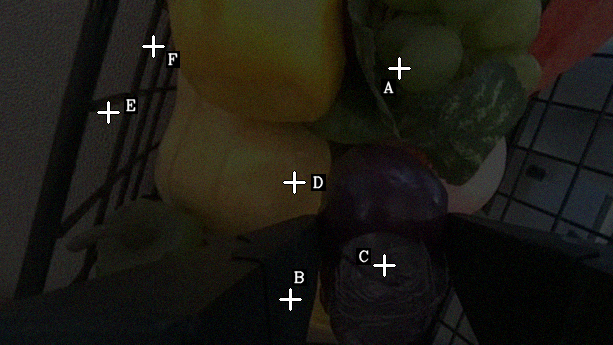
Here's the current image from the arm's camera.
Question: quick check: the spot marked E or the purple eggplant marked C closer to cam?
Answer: the purple eggplant marked C

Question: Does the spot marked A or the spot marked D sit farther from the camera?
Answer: the spot marked D

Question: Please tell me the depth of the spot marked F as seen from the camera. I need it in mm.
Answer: 197 mm

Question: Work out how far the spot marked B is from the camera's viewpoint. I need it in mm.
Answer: 69 mm

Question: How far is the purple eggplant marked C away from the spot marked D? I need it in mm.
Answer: 64 mm

